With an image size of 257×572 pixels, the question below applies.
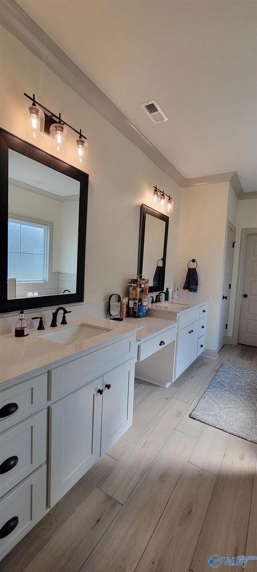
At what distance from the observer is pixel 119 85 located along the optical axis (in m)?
1.79

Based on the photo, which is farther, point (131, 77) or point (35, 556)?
point (131, 77)

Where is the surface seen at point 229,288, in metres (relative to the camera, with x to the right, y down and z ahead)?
(1.76, 0.05, 4.18)

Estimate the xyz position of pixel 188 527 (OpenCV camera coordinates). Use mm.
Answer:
(311, 1243, 1236)

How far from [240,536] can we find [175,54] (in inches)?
109

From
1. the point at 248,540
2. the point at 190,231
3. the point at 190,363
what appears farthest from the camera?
the point at 190,231

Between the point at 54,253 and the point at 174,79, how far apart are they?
151 centimetres

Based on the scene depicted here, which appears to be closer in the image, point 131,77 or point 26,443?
point 26,443

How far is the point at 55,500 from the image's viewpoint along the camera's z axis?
3.92ft

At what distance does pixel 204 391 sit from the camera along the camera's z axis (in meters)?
2.58

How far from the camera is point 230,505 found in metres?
1.37

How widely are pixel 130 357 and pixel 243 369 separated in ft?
7.24

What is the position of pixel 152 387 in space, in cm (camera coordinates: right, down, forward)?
(27, 111, 263)

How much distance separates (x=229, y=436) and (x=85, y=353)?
149cm

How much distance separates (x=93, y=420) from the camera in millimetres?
1401

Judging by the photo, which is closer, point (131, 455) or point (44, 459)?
point (44, 459)

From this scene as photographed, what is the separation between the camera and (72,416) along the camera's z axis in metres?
1.23

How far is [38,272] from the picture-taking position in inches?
62.6

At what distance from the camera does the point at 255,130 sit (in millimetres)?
2271

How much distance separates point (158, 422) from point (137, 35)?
2.71 metres

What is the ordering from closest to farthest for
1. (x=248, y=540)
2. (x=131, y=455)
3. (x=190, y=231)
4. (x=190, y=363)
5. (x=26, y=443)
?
(x=26, y=443), (x=248, y=540), (x=131, y=455), (x=190, y=363), (x=190, y=231)

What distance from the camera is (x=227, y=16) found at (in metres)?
1.29

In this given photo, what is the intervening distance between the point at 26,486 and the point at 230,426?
1.67 meters
